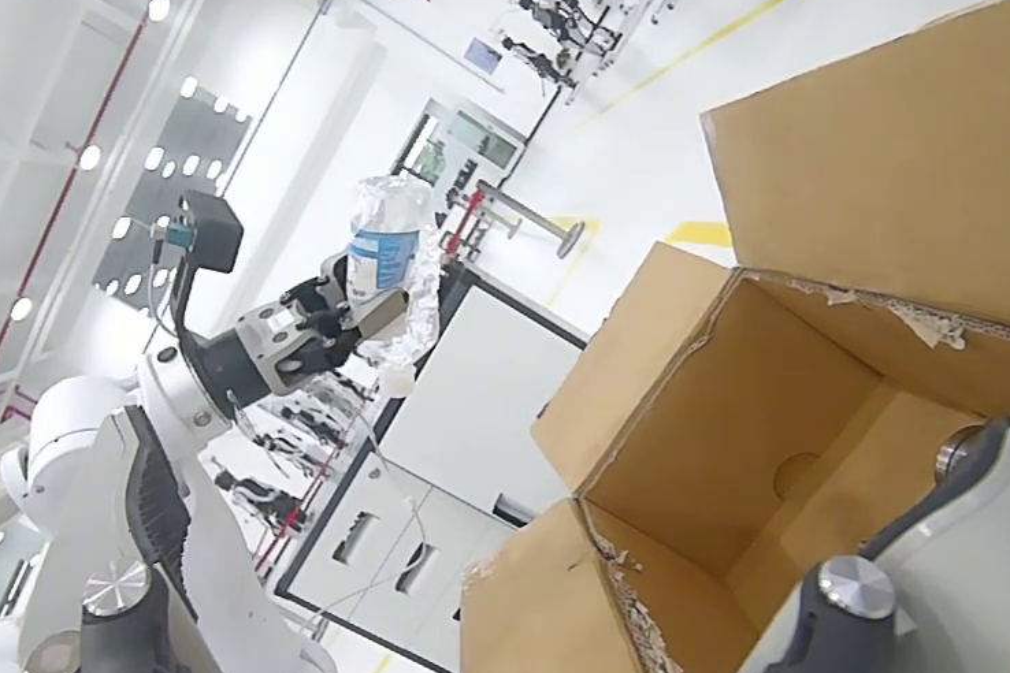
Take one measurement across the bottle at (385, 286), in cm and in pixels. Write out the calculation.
True size ≈ 7.1 cm
Edge pixels: (348, 286), (437, 286)
Size in pixels = 437 - 348 = 89 px
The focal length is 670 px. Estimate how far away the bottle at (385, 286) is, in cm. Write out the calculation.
Distance from the camera = focal length × true size / size in pixels = 670 × 7.1 / 89 = 53.4 cm
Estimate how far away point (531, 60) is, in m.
4.851
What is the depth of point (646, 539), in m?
0.528
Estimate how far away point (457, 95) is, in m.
4.950
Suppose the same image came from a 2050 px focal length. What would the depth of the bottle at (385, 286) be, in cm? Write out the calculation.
Distance from the camera = focal length × true size / size in pixels = 2050 × 7.1 / 89 = 163.5 cm
